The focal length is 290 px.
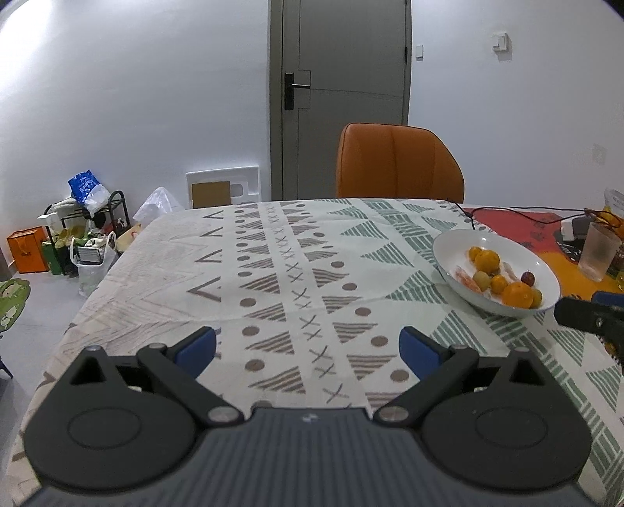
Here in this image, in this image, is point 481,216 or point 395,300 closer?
point 395,300

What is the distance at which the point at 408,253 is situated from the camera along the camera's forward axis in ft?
1.392

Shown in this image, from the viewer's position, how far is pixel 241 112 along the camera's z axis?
4.913ft

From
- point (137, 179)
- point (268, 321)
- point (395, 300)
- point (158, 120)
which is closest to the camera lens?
point (268, 321)

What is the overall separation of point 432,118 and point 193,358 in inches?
67.01

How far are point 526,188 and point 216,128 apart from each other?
62.98 inches

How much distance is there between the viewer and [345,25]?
1298 millimetres

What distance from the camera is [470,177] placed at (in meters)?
1.185

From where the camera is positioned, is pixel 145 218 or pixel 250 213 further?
pixel 145 218

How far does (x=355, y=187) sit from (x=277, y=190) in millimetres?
1067

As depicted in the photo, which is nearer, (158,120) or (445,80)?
(445,80)

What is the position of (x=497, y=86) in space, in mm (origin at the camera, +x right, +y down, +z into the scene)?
(781, -725, 855)

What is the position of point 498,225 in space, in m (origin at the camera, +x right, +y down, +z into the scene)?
(0.430, -0.081, 0.557)

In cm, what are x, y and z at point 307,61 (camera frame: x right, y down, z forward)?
(-0.9, -115.1, 139.7)

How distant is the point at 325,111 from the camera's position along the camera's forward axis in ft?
5.153

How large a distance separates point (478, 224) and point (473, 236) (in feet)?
0.445

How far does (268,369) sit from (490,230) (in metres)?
0.479

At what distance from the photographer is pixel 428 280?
360 millimetres

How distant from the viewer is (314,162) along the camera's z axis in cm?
172.2

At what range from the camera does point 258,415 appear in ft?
0.192

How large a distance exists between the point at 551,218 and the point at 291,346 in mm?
837

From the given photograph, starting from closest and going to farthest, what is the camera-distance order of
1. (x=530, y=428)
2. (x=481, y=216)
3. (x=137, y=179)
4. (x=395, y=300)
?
(x=530, y=428), (x=395, y=300), (x=481, y=216), (x=137, y=179)

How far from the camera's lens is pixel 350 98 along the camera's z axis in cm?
154.5
